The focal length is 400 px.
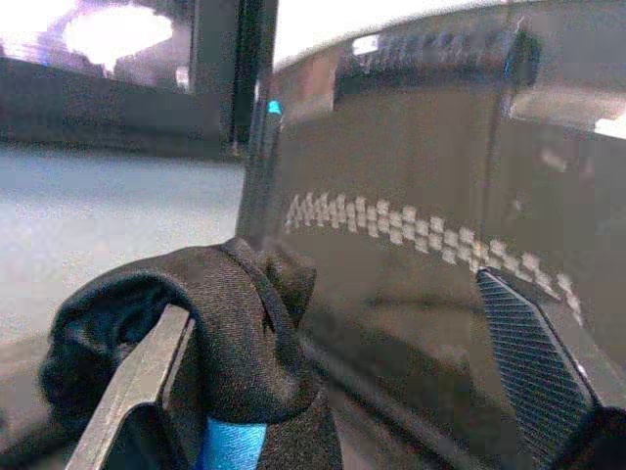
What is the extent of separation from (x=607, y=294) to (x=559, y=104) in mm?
101

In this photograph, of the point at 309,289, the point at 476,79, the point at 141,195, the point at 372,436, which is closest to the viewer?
the point at 309,289

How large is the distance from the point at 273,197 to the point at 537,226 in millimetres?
274

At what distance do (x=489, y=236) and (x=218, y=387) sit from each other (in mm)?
210

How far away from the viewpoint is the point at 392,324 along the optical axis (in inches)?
12.57

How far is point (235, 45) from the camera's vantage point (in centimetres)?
61.5

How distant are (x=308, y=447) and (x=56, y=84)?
0.55 m

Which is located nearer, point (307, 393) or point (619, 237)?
point (307, 393)

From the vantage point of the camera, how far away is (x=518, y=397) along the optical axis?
0.09 meters

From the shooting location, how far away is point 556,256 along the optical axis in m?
0.22

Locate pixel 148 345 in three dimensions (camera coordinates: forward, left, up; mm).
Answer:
(79, 33, -23)

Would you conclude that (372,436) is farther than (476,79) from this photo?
Yes

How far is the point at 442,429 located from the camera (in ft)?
0.94

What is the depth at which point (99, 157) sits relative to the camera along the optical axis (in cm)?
49.6

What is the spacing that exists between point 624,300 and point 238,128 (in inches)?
21.97

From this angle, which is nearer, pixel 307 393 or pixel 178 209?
pixel 307 393

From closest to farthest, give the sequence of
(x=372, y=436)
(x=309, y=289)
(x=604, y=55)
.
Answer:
(x=309, y=289)
(x=604, y=55)
(x=372, y=436)

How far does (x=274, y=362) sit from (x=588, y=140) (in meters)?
0.20

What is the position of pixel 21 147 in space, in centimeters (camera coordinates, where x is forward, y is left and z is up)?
(44.8, 33.1, 9.3)

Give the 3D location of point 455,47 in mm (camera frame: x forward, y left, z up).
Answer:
(244, -88, 112)

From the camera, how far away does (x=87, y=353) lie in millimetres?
101

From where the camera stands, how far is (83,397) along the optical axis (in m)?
0.11

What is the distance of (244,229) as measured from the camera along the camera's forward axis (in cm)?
47.5
